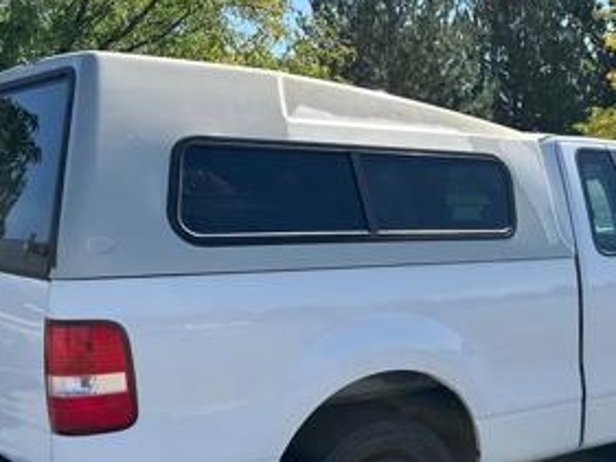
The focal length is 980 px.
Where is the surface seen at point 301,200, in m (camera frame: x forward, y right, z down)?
(3.70, -0.02, -0.11)

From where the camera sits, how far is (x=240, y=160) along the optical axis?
3615 mm

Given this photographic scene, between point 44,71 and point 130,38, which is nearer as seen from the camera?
point 44,71

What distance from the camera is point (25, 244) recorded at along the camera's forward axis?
11.5 feet

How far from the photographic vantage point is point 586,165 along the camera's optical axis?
4.57 metres

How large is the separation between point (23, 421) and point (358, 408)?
1188 mm

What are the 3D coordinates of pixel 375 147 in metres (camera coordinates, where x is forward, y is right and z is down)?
(3.95, 0.28, -0.33)

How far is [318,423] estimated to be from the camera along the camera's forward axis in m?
3.65

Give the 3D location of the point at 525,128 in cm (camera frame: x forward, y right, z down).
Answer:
(3179, 709, -338)

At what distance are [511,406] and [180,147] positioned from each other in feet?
5.71

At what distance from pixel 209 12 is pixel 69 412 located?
8.39 m

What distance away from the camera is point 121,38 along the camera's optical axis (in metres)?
10.9

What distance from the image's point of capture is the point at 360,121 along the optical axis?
13.1 feet

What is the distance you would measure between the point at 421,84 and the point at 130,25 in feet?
62.9

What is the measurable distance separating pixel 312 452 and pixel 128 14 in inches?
320

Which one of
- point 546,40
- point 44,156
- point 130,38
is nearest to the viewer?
point 44,156

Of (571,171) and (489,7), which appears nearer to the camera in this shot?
(571,171)

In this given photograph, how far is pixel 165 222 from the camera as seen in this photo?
3.36m

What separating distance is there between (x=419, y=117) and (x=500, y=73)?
99.6 feet

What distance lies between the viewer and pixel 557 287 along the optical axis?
165 inches

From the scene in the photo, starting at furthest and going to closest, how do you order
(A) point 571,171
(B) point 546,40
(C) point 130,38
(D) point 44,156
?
(B) point 546,40 → (C) point 130,38 → (A) point 571,171 → (D) point 44,156

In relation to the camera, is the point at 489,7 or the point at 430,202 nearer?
the point at 430,202

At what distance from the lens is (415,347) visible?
3717 mm
